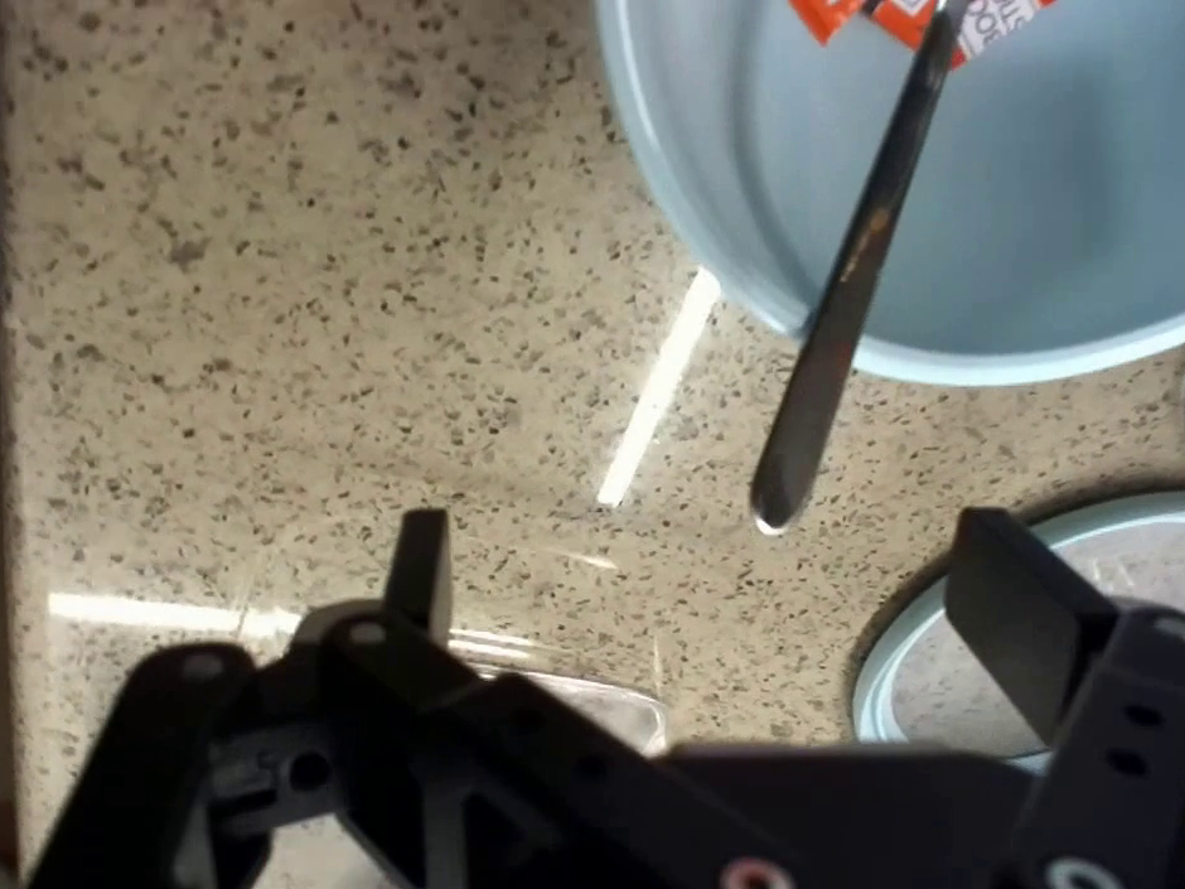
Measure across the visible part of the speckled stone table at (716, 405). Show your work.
Physical size ≈ 36.4 cm
Edges: (10, 428), (1160, 392)
Size in pixels = sqrt((1160 - 10)^2 + (428 - 392)^2) = 1151 px
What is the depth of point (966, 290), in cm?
20.3
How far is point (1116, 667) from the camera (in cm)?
10.3
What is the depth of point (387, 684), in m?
0.105
